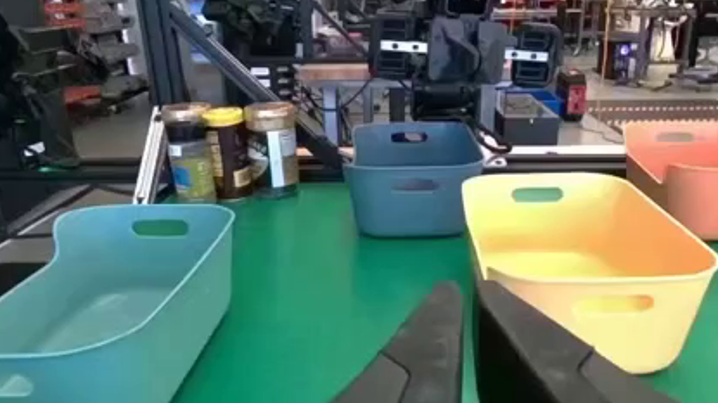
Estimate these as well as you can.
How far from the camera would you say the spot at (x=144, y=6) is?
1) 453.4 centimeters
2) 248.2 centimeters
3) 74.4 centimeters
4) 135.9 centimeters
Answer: 3)
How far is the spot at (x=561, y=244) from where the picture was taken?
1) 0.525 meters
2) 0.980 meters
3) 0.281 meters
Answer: 1)
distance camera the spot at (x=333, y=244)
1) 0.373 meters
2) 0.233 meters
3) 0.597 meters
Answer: 3)
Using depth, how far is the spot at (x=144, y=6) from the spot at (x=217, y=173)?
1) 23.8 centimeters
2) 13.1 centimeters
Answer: 1)
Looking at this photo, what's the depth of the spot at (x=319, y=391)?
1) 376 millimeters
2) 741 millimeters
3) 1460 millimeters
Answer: 1)
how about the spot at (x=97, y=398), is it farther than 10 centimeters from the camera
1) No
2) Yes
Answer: 2)
